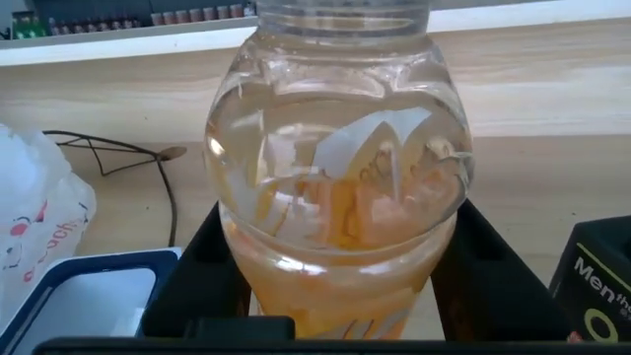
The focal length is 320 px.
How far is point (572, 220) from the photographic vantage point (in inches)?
11.90

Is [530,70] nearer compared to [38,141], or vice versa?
[38,141]

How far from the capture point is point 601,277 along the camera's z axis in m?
0.143

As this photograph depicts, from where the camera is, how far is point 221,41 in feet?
0.994

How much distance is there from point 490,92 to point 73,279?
468 millimetres

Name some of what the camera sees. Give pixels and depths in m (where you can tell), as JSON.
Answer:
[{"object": "dark box", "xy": [595, 296], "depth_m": 0.146}, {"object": "bottle", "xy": [340, 187]}]

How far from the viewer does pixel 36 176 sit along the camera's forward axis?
0.293 m

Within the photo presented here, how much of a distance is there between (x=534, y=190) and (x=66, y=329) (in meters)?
0.407

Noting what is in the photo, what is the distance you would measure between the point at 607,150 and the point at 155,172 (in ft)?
1.913

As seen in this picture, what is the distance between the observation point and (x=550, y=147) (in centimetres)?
40.7

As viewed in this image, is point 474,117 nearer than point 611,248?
No

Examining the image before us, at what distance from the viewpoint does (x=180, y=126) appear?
1.579ft

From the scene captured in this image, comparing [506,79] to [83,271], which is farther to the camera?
[506,79]

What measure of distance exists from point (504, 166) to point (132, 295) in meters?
0.393

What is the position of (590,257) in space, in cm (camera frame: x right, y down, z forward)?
(12.6, 3.7, 14.9)

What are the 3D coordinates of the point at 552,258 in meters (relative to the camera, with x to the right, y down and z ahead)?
(0.198, 0.067, 0.269)

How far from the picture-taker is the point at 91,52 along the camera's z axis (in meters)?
0.329

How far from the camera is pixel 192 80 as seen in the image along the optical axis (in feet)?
1.438
